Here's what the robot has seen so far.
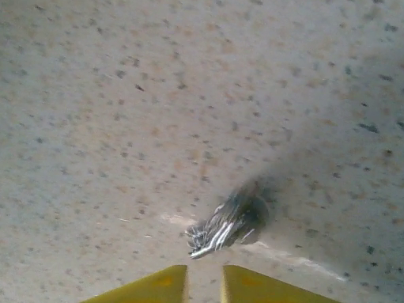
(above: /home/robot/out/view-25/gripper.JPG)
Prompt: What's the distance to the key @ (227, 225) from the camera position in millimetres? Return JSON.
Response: {"answer_mm": 113}

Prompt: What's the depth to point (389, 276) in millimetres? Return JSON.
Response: {"answer_mm": 93}

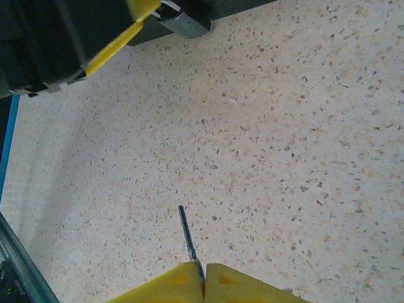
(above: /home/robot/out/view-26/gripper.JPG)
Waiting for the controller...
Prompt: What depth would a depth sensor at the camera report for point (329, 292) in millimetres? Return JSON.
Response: {"answer_mm": 159}

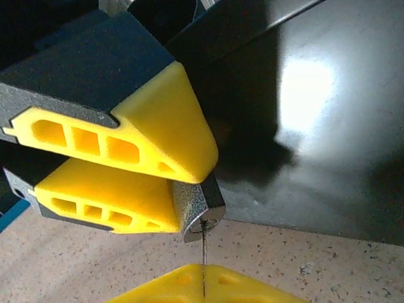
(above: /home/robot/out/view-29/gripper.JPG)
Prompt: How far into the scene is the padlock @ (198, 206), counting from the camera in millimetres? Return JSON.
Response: {"answer_mm": 105}

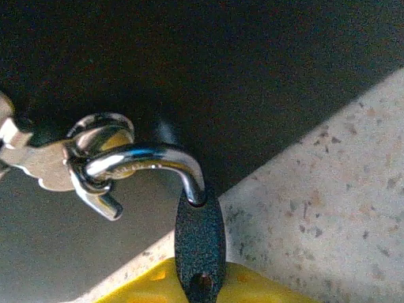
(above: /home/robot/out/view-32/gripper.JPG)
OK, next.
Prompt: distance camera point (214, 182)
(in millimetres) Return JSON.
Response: {"answer_mm": 103}

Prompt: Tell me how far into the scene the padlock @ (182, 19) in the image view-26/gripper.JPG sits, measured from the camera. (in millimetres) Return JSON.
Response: {"answer_mm": 230}

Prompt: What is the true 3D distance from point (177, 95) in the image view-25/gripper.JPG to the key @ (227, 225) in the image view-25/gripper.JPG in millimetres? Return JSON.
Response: {"answer_mm": 53}

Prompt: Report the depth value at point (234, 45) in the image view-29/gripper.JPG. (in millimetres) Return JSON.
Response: {"answer_mm": 99}

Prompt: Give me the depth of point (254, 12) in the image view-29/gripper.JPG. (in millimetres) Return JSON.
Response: {"answer_mm": 89}

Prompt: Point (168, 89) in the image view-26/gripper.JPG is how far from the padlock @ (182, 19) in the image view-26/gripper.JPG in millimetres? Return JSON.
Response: {"answer_mm": 66}

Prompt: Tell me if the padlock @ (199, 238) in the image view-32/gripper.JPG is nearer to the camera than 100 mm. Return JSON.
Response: {"answer": true}

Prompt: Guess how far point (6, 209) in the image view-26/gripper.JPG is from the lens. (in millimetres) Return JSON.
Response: {"answer_mm": 595}

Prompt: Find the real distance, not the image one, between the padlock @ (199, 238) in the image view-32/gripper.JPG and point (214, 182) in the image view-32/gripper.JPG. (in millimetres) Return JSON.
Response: {"answer_mm": 27}

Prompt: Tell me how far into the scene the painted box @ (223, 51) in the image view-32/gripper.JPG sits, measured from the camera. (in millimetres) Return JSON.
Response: {"answer_mm": 67}

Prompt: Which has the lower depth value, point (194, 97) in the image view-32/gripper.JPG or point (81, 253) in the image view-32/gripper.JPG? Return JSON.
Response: {"answer": "point (194, 97) in the image view-32/gripper.JPG"}

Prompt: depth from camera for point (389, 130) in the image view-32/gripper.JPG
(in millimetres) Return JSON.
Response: {"answer_mm": 80}

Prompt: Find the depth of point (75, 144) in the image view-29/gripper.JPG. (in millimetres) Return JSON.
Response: {"answer_mm": 97}

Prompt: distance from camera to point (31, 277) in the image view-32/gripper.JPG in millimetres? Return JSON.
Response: {"answer_mm": 120}

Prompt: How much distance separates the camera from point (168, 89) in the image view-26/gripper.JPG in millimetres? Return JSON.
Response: {"answer_mm": 279}

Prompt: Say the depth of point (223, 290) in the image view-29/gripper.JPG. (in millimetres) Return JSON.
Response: {"answer_mm": 71}

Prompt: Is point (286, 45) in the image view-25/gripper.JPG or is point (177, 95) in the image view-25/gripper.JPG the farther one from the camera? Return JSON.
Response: {"answer": "point (177, 95) in the image view-25/gripper.JPG"}

